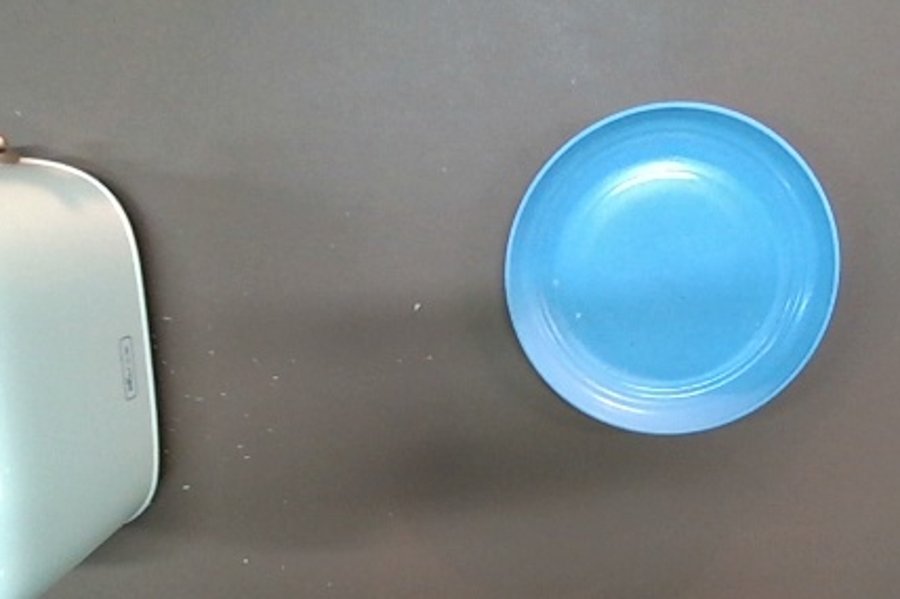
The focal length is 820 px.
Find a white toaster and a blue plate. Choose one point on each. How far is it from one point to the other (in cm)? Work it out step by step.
White toaster: at (11, 406), depth ≈ 36.9 cm
Blue plate: at (673, 267), depth ≈ 49.9 cm
Difference across the image ≈ 33.2 cm
Depth difference = 49.9 − 36.9 = 13.0 cm
Straight-line distance = √(difference across the image² + depth difference²) = √(33.2² + 13.0²) = 35.7 cm
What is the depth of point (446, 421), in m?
0.529
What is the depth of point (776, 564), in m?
0.560
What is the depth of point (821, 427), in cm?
53.5
